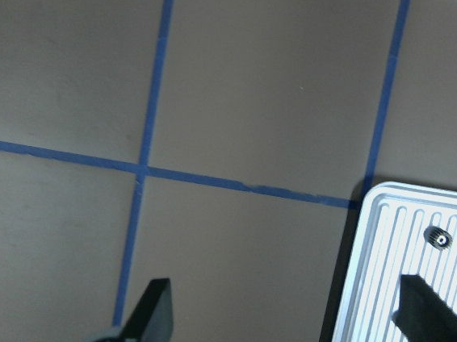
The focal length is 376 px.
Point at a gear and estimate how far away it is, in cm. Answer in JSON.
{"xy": [438, 236], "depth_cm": 41.0}
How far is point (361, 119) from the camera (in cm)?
39.8
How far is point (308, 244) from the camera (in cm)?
41.2
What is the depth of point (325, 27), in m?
0.385
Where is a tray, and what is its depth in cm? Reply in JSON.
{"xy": [391, 264], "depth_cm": 41.7}
